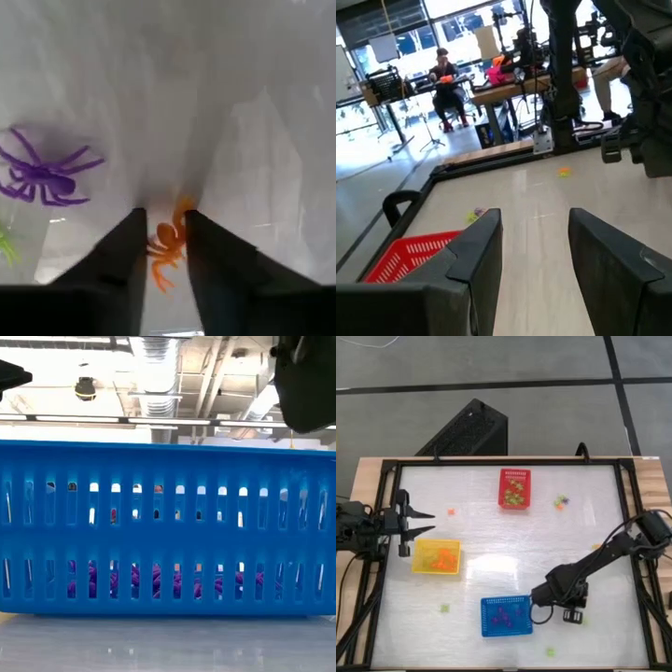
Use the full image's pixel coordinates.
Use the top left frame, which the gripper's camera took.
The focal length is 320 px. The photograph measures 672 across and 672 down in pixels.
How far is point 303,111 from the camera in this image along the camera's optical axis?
86mm

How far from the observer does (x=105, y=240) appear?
0.254 ft

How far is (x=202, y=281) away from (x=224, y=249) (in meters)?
0.013

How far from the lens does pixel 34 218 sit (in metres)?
0.120

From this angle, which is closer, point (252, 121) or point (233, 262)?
point (233, 262)

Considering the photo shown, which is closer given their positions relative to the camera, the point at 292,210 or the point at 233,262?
the point at 233,262

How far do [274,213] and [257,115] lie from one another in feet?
0.147

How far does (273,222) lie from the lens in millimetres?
123

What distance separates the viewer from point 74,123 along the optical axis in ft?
0.294

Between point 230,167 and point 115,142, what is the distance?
37 millimetres

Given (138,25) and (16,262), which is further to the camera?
(16,262)

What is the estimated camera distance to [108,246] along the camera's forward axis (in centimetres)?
7.4

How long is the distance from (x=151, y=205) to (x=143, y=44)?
0.192ft

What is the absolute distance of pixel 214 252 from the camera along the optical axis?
74 millimetres

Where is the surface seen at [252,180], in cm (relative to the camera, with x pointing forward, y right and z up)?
(10.7, 2.8, -0.4)

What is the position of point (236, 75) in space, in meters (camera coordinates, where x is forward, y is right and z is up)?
(0.081, 0.017, 0.023)

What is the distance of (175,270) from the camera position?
140mm
